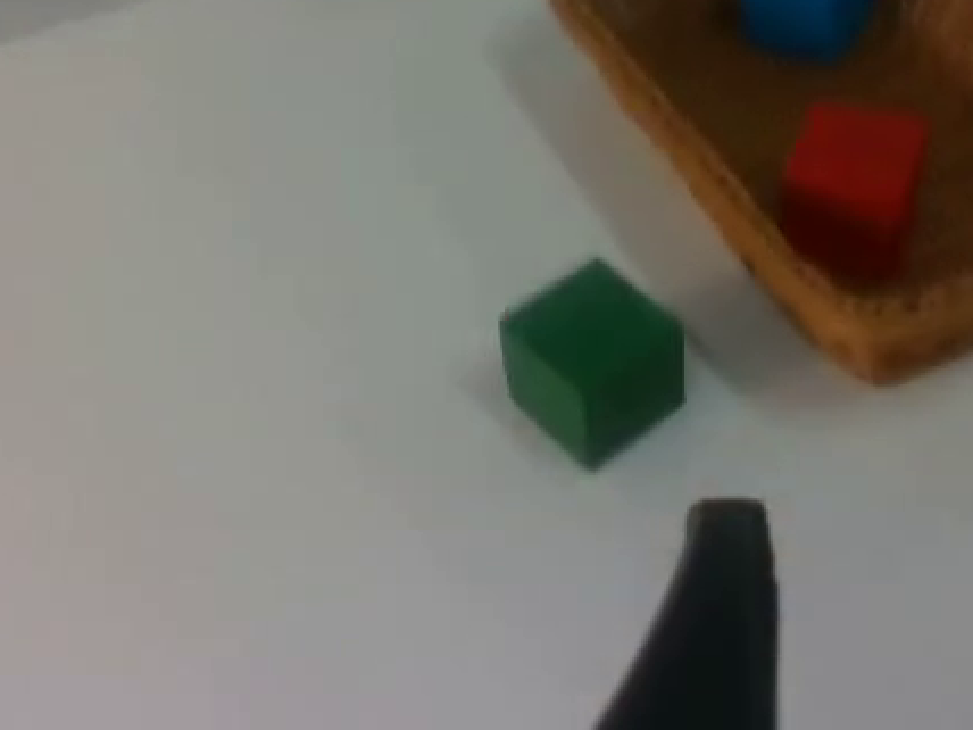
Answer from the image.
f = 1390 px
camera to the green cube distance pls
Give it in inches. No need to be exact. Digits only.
20

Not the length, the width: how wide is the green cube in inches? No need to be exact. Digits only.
3

